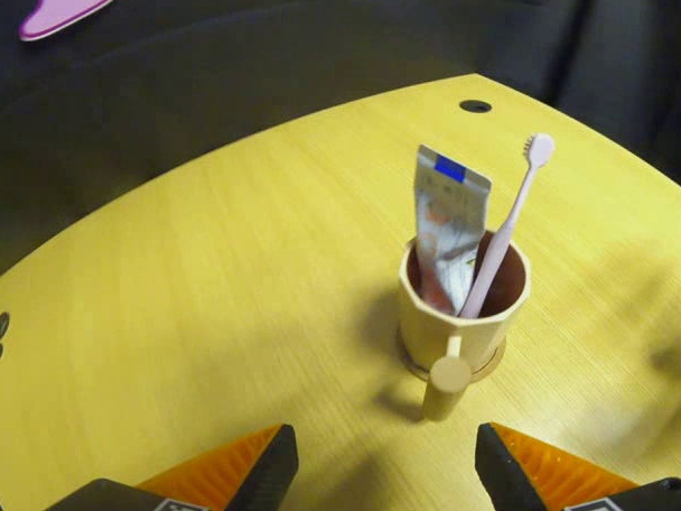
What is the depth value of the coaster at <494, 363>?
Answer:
Roughly 10.1 inches
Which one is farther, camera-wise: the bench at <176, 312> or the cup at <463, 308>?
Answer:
The bench
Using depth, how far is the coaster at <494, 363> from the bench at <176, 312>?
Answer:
Roughly 11.9 inches
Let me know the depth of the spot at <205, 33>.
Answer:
Roughly 12.8 inches
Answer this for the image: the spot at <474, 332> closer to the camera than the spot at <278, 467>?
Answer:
No
